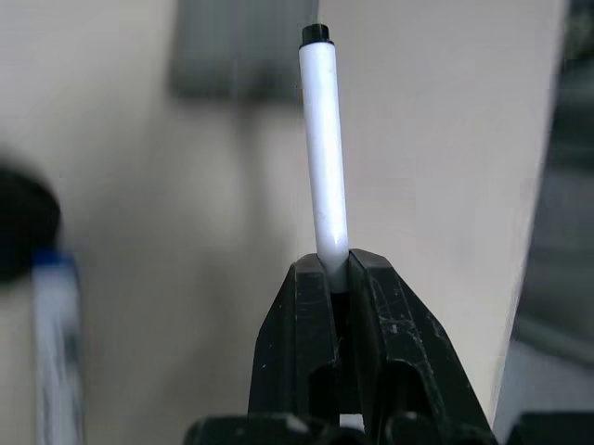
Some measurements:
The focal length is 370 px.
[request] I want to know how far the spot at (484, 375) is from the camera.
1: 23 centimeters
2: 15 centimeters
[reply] 2
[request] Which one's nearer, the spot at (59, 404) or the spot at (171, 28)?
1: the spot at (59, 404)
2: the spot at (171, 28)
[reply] 1
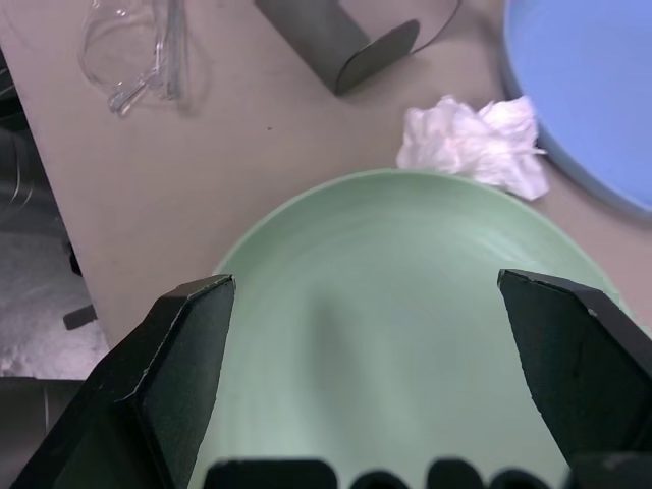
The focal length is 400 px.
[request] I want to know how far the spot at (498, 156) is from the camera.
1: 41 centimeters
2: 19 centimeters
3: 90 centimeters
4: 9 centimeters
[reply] 2
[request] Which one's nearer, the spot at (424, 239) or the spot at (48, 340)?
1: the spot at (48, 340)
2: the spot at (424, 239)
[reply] 2
